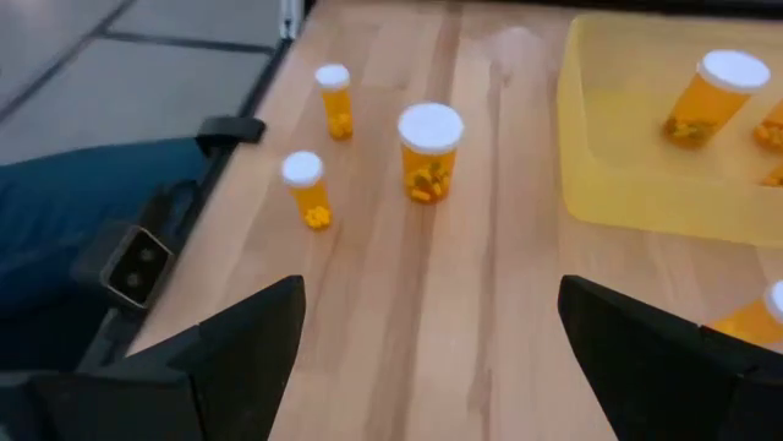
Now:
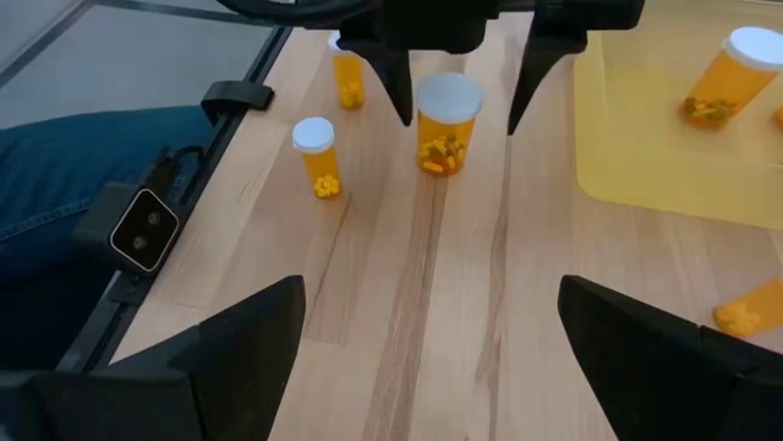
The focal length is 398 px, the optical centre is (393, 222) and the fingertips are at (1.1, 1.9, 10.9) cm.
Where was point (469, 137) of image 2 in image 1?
[452, 165]
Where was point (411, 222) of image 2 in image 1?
[400, 250]
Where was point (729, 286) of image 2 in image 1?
[717, 303]
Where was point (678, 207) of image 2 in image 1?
[664, 227]
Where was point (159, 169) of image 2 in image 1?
[154, 205]
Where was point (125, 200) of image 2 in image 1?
[119, 239]
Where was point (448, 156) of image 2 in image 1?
[434, 183]
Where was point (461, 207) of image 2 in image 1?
[449, 233]
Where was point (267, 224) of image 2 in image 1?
[259, 257]
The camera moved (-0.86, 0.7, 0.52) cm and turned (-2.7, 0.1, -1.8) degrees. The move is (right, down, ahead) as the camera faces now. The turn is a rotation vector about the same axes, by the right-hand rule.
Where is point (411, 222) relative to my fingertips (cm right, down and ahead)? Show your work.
Match in image 1: (400, 250)
Lens distortion: small
Without the rotation = (400, 250) rotated by (2.7, -0.1, 1.8) degrees = (399, 231)
Parallax in x = 399 - 411 = -12 px
Pixels from centre = 399 - 393 = 6 px
Depth = (focal length · move right - pixels from centre · move ahead) / parallax = (398 · (-0.86) - 6 · 0.52) / (-12) = (-342.28 - 3.12) / (-12) = -345.4 / (-12) = 28.8 cm
Right of the camera = (x - centre x) · depth / focal length = (411 - 393) · 28.8 / 398 = 1.3 cm
Down from the camera = (y - centre y) · depth / focal length = (222 - 222) · 28.8 / 398 = 0.0 cm
From the fingertips = (right, down, depth) - fingertips = (1.3, 0.0, 28.8) - (1.1, 1.9, 10.9) = (0.2, -1.9, 17.9) cm
Between the fingers? no
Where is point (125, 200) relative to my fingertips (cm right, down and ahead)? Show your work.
Match in image 1: (119, 239)
Lens distortion: small
Without the rotation = (119, 239) rotated by (2.7, -0.1, 1.8) degrees = (118, 212)
Parallax in y = 212 - 200 = 12 px
Pixels from centre = 212 - 222 = -10 px
Depth = (focal length · move down - pixels from centre · move ahead) / parallax = (398 · 0.7 - (-10) · 0.52) / 12 = (278.6 - (-5.2)) / 12 = 283.8 / 12 = 23.7 cm
Right of the camera ≈ -16.2 cm
Down from the camera ≈ -1.3 cm
From the fingertips = (right, down, depth) - fingertips = (-16.2, -1.3, 23.7) - (1.1, 1.9, 10.9) = (-17.3, -3.2, 12.8) cm
Between the fingers? no
